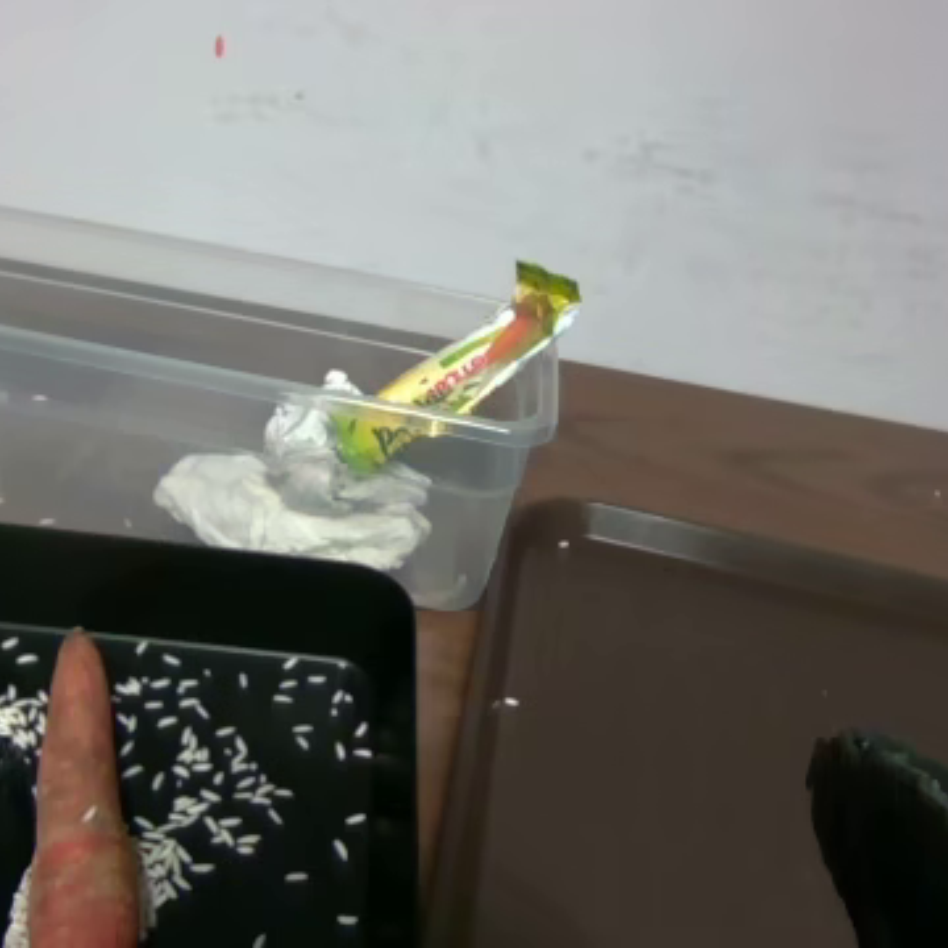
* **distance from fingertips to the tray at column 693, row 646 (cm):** 30.9
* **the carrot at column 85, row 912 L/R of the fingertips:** left
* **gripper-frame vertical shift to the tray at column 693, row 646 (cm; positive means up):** -16.1
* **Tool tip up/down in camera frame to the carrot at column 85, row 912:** down
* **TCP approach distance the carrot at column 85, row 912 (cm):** 7.0
